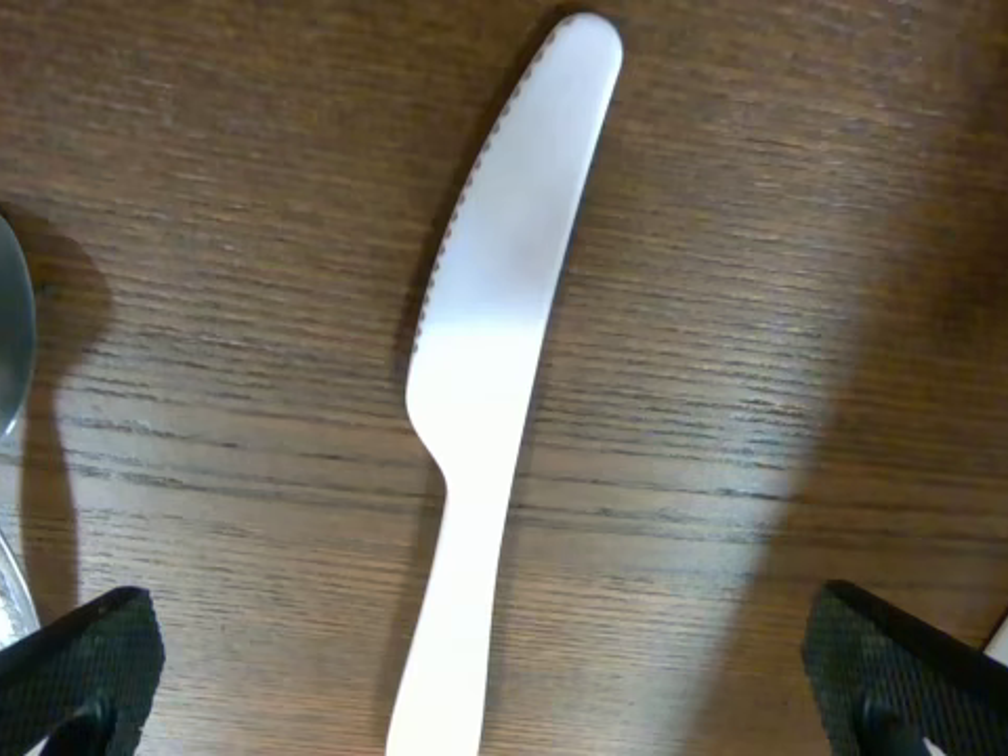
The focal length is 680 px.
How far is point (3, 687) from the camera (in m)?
0.066
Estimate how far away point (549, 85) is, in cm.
10.2
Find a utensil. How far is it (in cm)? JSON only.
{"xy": [507, 238], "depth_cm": 11.3}
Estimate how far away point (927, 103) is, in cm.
10.6
